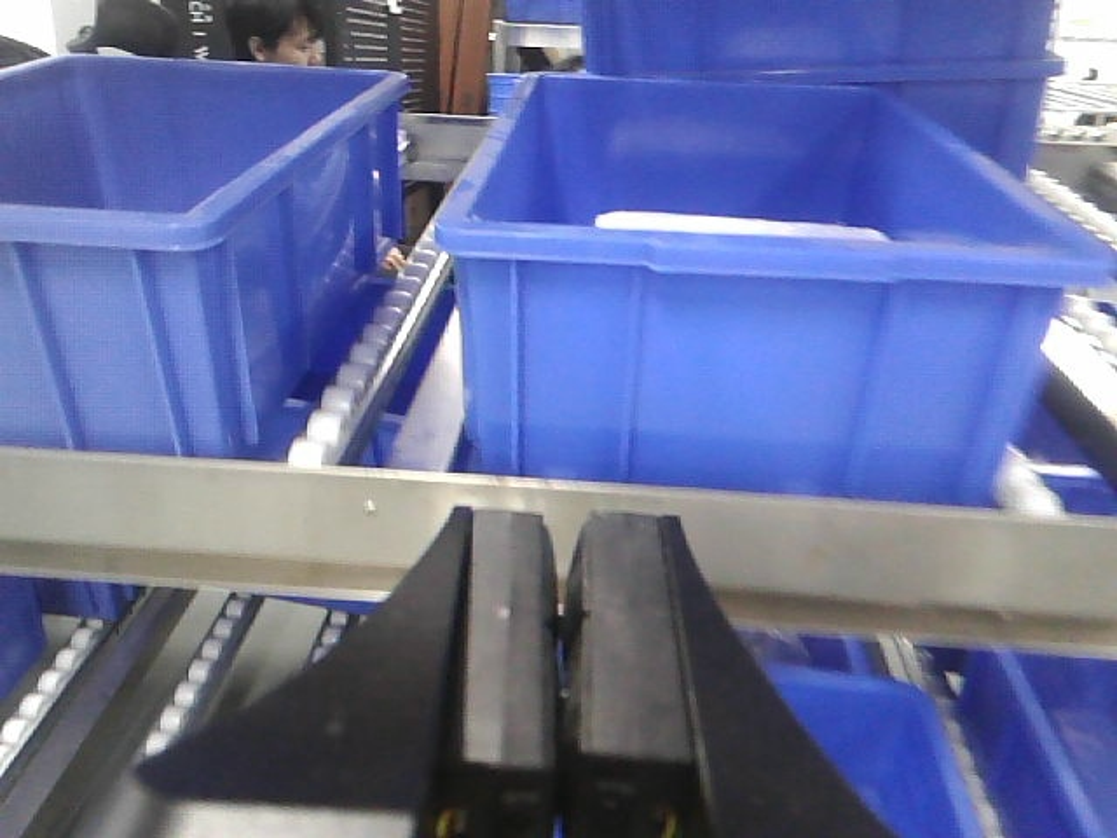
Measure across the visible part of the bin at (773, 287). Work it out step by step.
True span ≈ 32.3 cm
Opposite edges: (457, 266), (1056, 306)
Span in the image = √((1056 − 457)² + (306 − 266)²) = 600 px
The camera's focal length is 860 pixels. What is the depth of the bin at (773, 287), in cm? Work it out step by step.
Distance = focal length × true span ÷ span in the image = 860 × 32.3 ÷ 600 = 46.3 cm
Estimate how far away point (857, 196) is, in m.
0.861
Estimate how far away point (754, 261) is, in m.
0.439
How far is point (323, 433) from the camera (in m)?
0.606
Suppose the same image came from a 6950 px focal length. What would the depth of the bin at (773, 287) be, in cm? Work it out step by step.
Distance = focal length × true span ÷ span in the image = 6950 × 32.3 ÷ 600 = 374.1 cm
